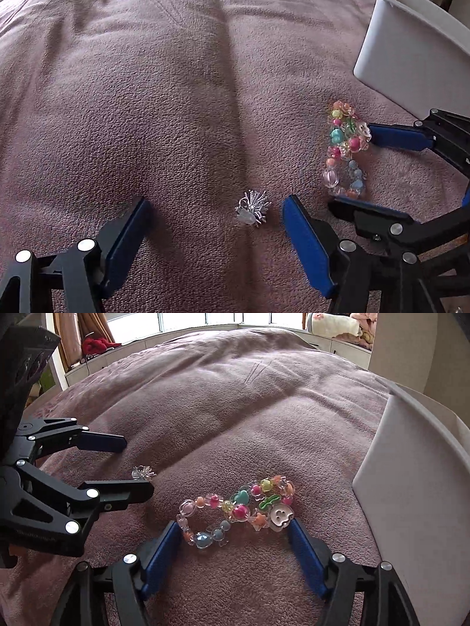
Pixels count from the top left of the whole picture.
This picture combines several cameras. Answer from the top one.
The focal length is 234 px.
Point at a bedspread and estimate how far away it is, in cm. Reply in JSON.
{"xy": [136, 68], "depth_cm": 16.5}
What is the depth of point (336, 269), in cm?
6.2
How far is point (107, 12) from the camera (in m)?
0.234
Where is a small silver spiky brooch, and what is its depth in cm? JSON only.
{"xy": [252, 207], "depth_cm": 11.8}
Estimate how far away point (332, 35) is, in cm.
23.7
